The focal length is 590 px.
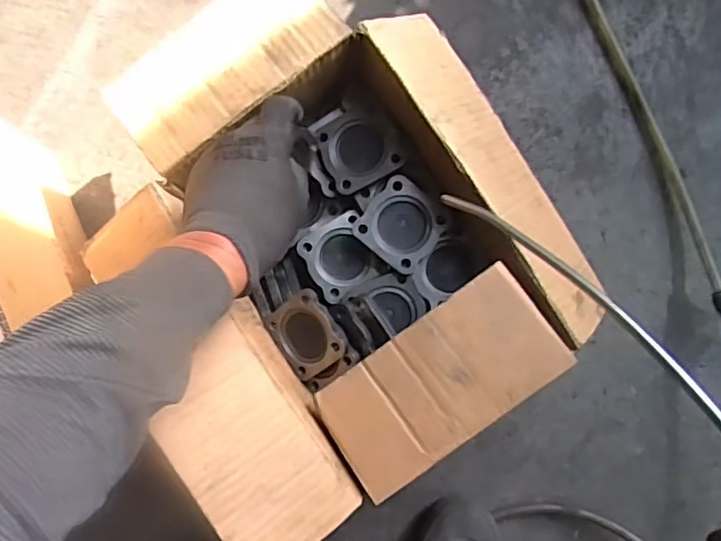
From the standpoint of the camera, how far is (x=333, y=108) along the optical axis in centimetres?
55.2

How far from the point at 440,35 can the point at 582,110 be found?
0.643ft

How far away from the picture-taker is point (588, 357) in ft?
2.031

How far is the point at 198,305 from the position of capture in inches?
13.23

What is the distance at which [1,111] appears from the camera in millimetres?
629

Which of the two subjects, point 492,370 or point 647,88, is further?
point 647,88

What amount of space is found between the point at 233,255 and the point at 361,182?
19.6 centimetres

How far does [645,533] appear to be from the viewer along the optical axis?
1.924ft

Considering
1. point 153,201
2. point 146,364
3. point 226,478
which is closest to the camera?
point 146,364

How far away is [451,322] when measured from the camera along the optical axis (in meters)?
0.475

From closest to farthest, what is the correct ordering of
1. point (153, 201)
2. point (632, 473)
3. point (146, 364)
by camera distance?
1. point (146, 364)
2. point (153, 201)
3. point (632, 473)

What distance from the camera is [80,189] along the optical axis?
624 mm

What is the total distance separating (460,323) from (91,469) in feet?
0.977

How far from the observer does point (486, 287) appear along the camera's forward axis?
0.476 m

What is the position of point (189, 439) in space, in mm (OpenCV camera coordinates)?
(-125, 124, 414)

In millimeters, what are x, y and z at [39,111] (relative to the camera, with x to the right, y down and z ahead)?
(-348, -172, 630)

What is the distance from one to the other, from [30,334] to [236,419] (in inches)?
7.30

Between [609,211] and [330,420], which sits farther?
[609,211]

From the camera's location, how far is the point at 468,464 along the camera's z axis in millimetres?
619

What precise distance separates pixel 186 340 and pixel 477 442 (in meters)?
0.395

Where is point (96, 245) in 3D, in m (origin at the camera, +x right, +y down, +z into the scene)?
(-0.228, -0.021, 0.495)

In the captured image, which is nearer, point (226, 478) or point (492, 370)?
point (226, 478)

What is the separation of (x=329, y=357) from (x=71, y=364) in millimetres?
262
